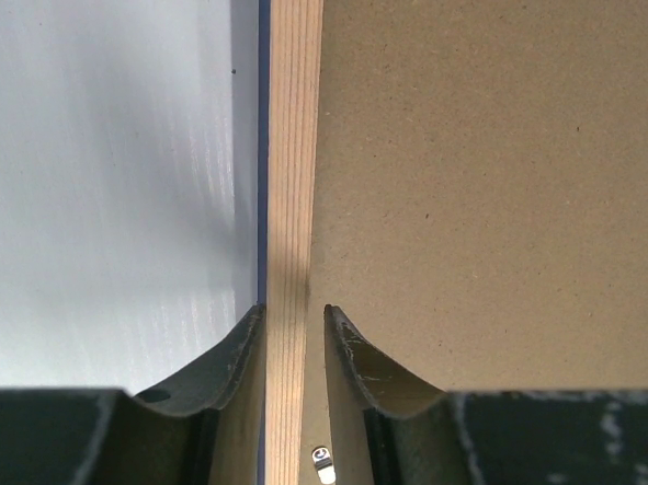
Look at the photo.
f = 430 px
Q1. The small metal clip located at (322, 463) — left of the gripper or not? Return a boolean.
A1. false

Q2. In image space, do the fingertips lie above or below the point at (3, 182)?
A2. below

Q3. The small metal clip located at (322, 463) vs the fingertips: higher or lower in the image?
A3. lower

